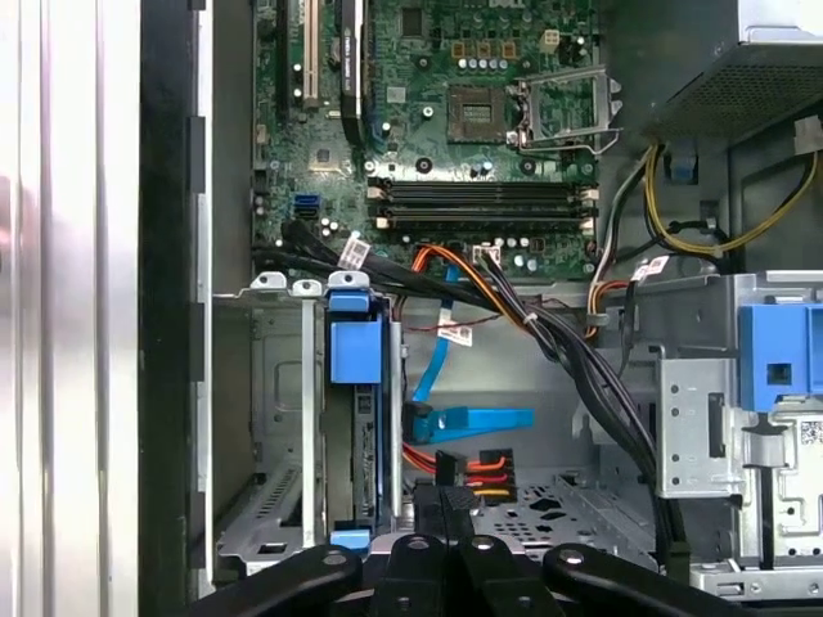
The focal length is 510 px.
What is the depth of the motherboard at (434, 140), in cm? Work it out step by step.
Physical size ≈ 24.8 cm
Opposite edges: (255, 140), (615, 140)
Size in the image = 615 - 255 = 360 px
Depth = focal length · physical size / size in the image = 510 · 24.8 / 360 = 35.1 cm
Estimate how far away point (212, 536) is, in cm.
20.9
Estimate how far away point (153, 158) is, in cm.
20.0
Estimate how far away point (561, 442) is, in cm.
38.1
